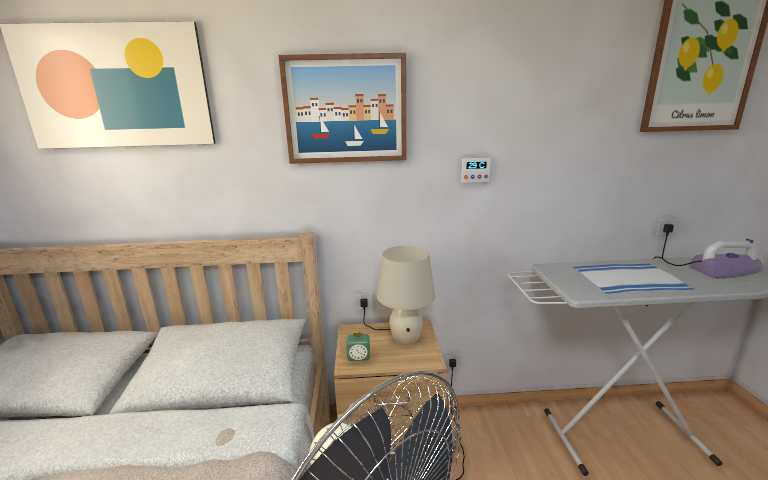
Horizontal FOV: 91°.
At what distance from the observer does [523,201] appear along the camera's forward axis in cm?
176.1

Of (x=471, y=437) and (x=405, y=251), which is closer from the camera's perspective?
(x=405, y=251)

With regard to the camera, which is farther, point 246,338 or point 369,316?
point 369,316

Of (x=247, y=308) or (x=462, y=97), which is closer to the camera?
(x=462, y=97)

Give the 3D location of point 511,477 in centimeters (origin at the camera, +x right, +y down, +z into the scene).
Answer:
(57.0, 106.3, 170.5)

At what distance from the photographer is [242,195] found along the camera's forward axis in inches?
65.93

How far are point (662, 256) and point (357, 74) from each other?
1.684m

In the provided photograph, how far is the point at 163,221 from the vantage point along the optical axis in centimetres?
169.1

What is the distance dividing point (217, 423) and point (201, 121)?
1.144 m

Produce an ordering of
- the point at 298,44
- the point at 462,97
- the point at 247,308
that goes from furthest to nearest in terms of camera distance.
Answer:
1. the point at 247,308
2. the point at 462,97
3. the point at 298,44

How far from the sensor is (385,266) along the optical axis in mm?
1599

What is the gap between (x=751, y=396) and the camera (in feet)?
6.728

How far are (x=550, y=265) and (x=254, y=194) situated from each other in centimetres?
136.7

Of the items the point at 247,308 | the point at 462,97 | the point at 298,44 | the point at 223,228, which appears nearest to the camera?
the point at 298,44

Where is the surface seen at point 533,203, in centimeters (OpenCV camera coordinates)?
(69.3, -16.9, 176.7)

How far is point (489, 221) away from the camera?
5.850 feet

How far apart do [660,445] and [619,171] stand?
52.71 inches

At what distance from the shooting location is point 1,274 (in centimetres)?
167.4

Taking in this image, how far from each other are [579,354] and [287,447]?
161.7 centimetres

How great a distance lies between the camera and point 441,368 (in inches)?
61.55

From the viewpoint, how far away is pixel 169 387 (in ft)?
4.628

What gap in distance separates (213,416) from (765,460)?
2.422 metres

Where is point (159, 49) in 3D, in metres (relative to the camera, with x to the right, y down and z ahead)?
(-0.857, -0.728, 1.455)
